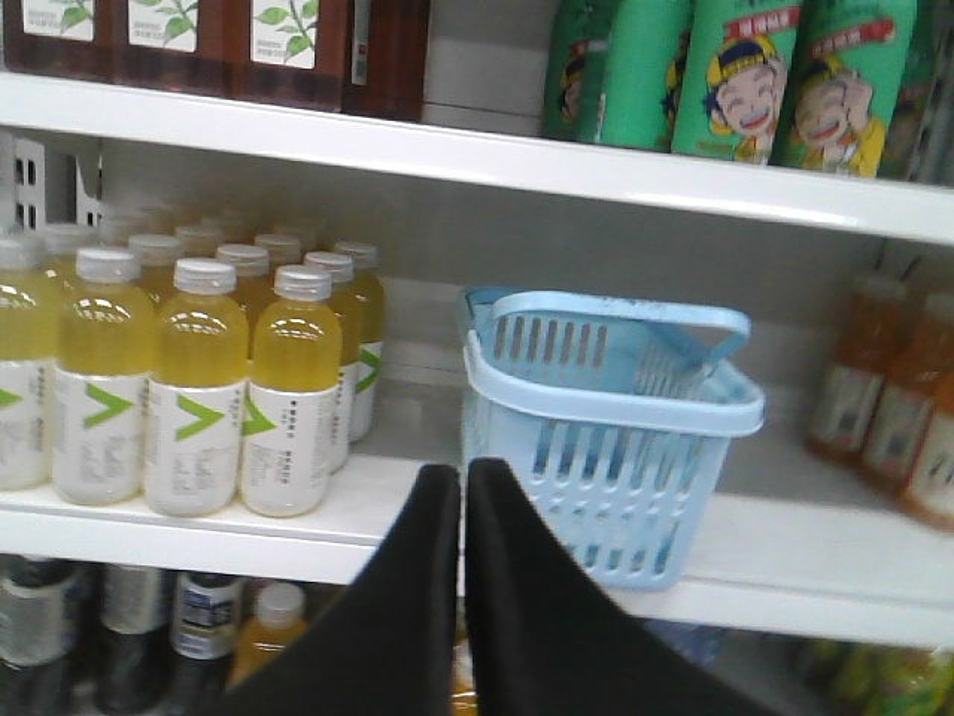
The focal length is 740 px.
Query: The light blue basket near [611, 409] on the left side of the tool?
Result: No
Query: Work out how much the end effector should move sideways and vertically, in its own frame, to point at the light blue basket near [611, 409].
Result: It's 99 millimeters right and 144 millimeters down.
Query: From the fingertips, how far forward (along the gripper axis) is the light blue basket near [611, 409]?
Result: 303 millimeters in the pointing direction.
